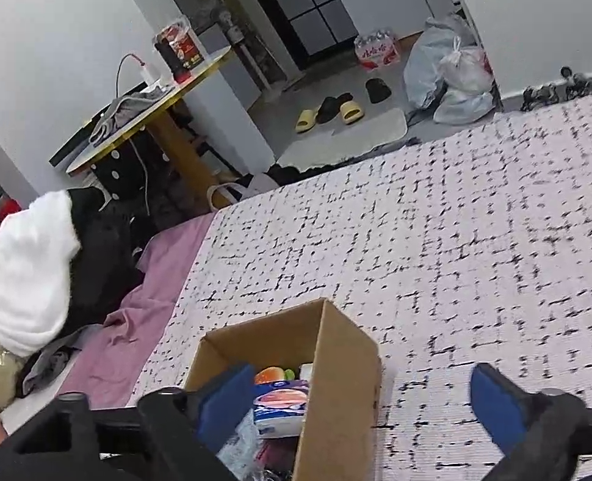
Relative to the camera, the tissue pack at (281, 406) sits at a depth of thirty-three centimetres.
The distance between the lens and the box at (342, 406) is thirty-one centimetres.
Of point (185, 441) and the yellow-edged table at (154, 112), the one in front from the camera's view is point (185, 441).
